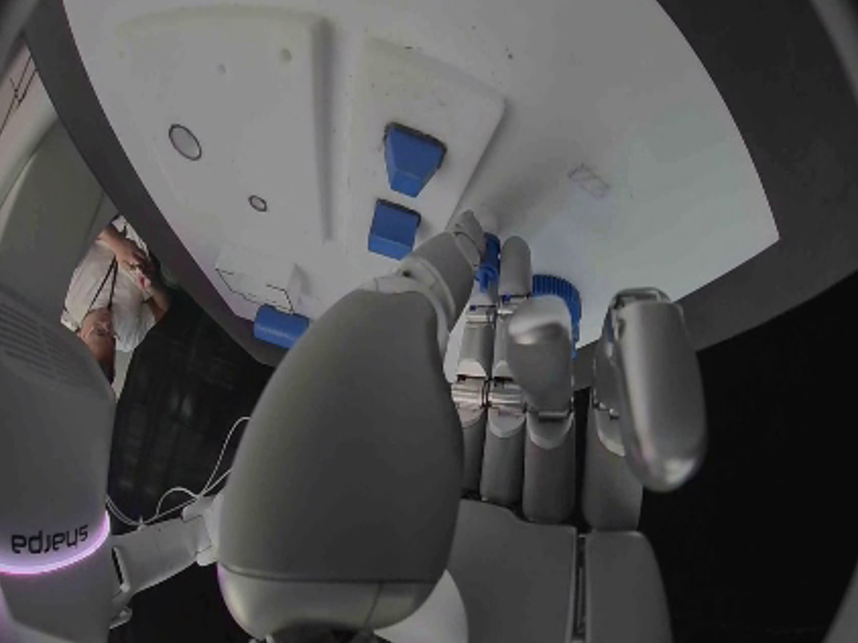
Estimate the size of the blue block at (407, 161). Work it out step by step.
Actual span ≈ 2.0 cm
Edge pixels: (396, 189), (419, 133)
Span in the image = sqrt((419 - 396)^2 + (189 - 133)^2) = 61 px
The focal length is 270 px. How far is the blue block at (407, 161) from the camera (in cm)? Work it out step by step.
Depth = focal length * actual span / span in the image = 270 * 2.0 / 61 = 8.9 cm
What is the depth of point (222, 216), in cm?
14.7
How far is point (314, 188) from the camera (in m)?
0.119
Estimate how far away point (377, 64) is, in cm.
7.0
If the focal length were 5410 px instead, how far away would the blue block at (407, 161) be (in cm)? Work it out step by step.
Depth = focal length * actual span / span in the image = 5410 * 2.0 / 61 = 177.4 cm
